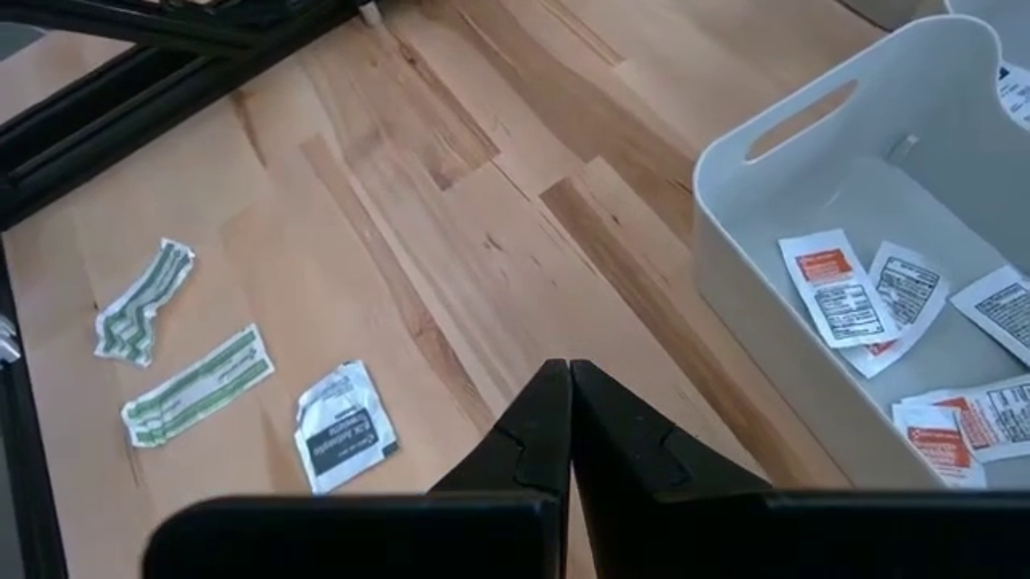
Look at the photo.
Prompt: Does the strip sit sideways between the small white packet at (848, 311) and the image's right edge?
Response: no

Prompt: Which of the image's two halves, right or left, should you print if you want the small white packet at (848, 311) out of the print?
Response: left

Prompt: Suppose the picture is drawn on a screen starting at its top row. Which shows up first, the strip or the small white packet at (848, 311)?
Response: the small white packet

